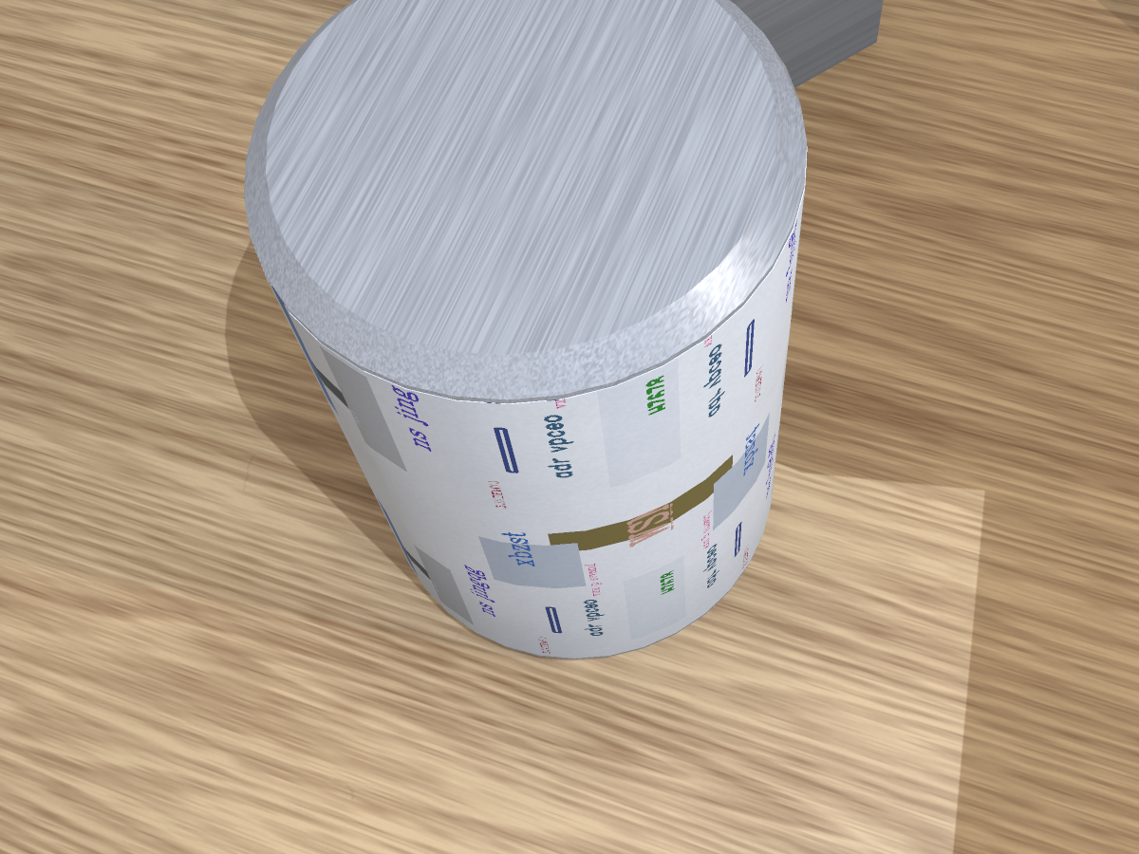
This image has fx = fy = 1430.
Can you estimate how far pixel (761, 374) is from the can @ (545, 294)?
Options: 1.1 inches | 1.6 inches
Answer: 1.6 inches
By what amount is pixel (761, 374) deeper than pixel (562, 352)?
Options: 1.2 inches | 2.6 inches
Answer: 1.2 inches
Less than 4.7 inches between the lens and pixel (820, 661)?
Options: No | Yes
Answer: No
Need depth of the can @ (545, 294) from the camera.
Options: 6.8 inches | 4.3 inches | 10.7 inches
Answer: 6.8 inches
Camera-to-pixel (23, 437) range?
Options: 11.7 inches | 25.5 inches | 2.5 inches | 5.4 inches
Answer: 11.7 inches
